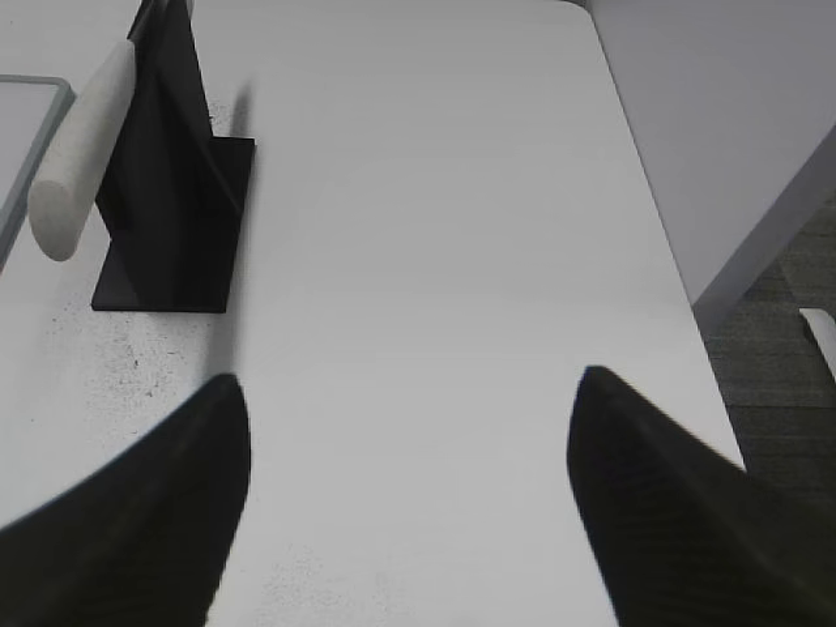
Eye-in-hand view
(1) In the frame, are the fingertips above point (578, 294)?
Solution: No.
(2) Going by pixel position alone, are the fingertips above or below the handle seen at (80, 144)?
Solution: The fingertips appear below the handle seen at (80, 144) in the photo.
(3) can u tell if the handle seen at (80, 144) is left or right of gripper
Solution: Confirmed: left.
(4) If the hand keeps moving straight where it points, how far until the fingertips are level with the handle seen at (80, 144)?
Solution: Roughly 17.1 cm ahead of the tips.
